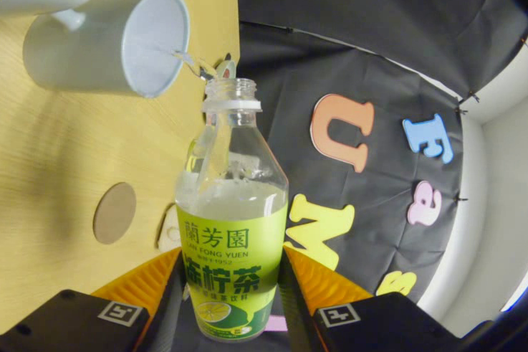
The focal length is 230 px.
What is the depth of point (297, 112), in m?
0.82
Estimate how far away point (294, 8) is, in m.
0.71
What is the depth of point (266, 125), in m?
0.81
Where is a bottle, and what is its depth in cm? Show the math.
Position in the image: (233, 183)
Endpoints: (178, 210), (285, 210)
Size in the image = 285 - 178 = 107 px
Real size: about 5.6 cm
Depth = focal length * real size / size in the image = 230 * 5.6 / 107 = 12.0 cm
